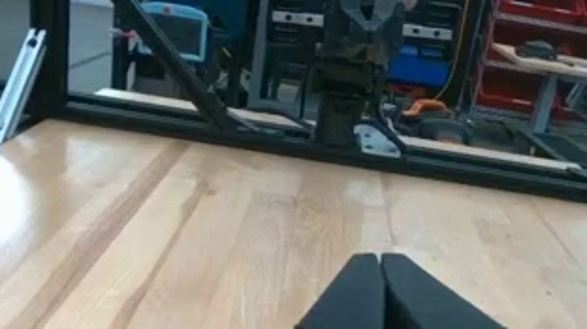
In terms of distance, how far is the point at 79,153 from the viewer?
674 millimetres

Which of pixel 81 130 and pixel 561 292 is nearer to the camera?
pixel 561 292

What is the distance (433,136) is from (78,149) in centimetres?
172.8

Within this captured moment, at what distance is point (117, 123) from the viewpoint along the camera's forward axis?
771 millimetres

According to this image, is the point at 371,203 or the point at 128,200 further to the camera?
the point at 371,203

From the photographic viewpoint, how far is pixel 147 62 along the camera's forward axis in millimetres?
2876

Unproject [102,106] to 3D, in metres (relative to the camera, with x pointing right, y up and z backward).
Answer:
(-0.250, 0.076, -0.811)

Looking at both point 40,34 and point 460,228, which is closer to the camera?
point 460,228

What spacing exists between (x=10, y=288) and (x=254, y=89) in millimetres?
2505

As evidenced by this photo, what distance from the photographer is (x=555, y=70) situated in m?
3.118

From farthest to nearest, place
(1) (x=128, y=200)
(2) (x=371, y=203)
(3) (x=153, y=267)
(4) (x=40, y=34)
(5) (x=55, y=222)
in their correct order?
(4) (x=40, y=34), (2) (x=371, y=203), (1) (x=128, y=200), (5) (x=55, y=222), (3) (x=153, y=267)

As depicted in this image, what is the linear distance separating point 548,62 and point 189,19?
6.176 ft

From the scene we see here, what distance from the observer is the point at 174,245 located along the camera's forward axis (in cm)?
50.1

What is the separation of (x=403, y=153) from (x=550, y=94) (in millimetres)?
2901

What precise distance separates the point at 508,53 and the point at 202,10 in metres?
1.698

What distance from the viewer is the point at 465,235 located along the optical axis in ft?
1.983

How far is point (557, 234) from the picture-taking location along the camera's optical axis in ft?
2.094

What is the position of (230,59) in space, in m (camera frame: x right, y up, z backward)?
(-0.293, 0.494, -2.879)

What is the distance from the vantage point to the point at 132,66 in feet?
9.697

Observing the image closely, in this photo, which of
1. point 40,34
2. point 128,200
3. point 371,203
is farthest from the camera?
point 40,34

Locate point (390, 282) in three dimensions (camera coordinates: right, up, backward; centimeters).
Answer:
(1.5, -1.8, -9.0)

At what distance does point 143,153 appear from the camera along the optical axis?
70.2 centimetres

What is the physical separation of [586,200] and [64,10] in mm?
681
